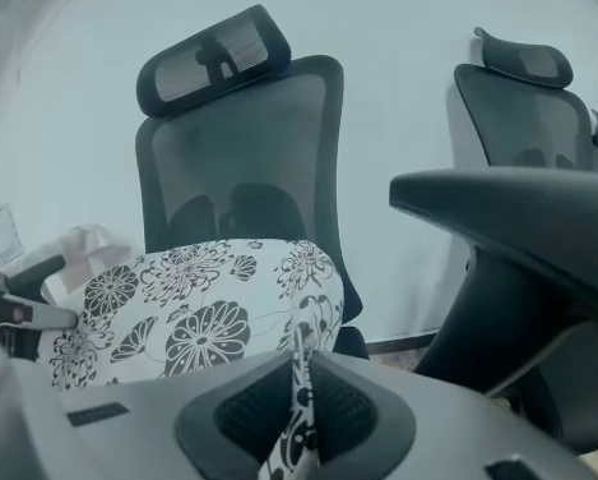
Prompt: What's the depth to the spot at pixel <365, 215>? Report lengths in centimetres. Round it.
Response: 54 centimetres

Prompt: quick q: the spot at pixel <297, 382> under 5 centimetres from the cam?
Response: No

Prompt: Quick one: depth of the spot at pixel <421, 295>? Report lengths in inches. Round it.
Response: 25 inches

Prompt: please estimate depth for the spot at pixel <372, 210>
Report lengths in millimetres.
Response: 533 millimetres

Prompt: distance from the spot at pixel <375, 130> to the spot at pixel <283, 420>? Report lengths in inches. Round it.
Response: 22 inches

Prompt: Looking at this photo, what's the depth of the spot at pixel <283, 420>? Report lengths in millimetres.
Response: 75 millimetres

